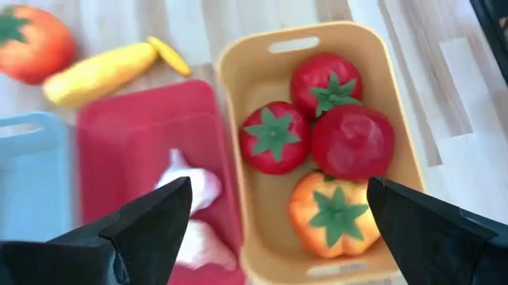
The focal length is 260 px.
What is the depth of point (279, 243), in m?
0.247
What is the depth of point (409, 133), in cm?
19.3
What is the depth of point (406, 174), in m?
0.202
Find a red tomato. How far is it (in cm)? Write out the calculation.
Pixel: (353, 134)
Endpoints: (312, 142), (394, 142)
Apparent size = 394 - 312 = 82 px
True size ≈ 5.9 cm
Distance from the camera = focal length × true size / apparent size = 260 × 5.9 / 82 = 18.7 cm
